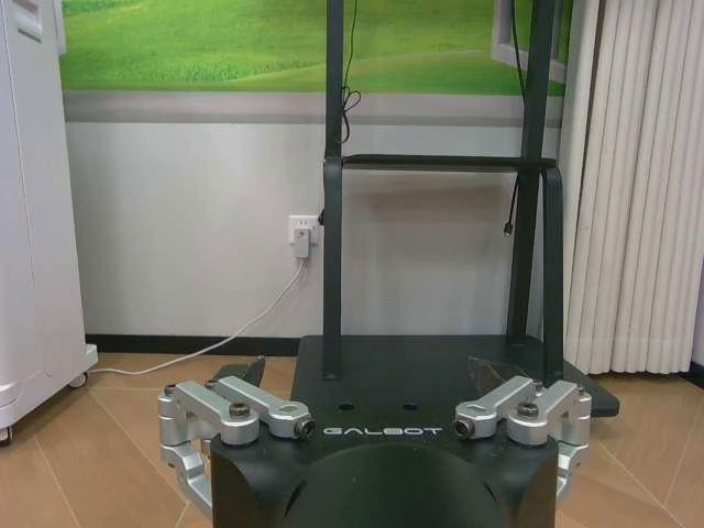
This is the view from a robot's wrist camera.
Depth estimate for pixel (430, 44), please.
117.8 centimeters
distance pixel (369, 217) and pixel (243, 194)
37.1 centimeters
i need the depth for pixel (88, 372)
118.9 centimeters
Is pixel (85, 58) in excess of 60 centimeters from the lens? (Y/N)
Y
